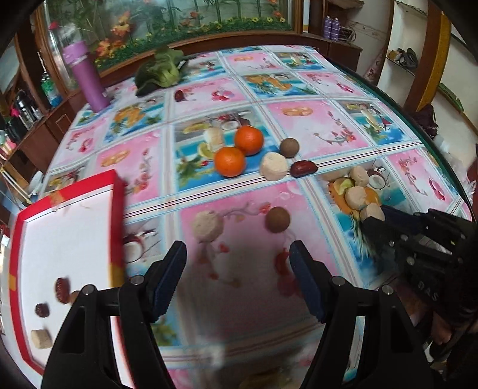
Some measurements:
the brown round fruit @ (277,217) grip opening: 20 millimeters
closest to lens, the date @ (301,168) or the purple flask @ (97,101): the date
